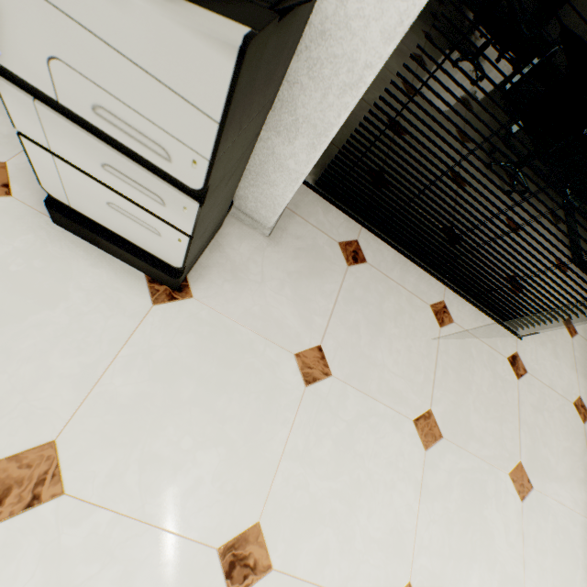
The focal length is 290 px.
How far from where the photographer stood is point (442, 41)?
3838 mm

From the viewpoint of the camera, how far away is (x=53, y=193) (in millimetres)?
995

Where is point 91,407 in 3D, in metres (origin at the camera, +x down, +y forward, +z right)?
(0.39, 0.99, -0.68)

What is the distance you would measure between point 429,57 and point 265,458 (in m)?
1.72

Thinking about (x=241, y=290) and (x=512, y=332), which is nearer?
(x=241, y=290)

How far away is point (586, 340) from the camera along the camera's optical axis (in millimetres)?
2703

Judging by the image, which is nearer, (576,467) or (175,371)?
(175,371)

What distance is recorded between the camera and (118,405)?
103cm

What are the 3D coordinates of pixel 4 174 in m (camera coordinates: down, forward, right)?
(-0.45, 1.12, -1.10)

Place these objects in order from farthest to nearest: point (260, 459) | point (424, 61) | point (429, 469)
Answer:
point (424, 61) > point (429, 469) > point (260, 459)

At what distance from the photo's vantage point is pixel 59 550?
0.85 m

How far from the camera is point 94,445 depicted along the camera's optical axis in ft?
3.16

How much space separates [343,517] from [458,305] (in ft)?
4.97

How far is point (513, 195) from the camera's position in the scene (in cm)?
312

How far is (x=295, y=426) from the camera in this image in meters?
1.27

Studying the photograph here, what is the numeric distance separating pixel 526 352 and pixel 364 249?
1.54 metres

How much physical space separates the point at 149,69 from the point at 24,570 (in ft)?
4.24

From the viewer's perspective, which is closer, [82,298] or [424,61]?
[82,298]

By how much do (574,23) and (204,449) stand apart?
7.79 meters

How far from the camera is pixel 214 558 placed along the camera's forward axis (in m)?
1.00

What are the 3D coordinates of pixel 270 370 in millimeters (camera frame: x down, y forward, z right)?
(341, 1308, -104)

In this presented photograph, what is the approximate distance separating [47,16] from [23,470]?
1136 millimetres

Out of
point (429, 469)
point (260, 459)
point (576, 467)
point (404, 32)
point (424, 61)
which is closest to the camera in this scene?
point (404, 32)
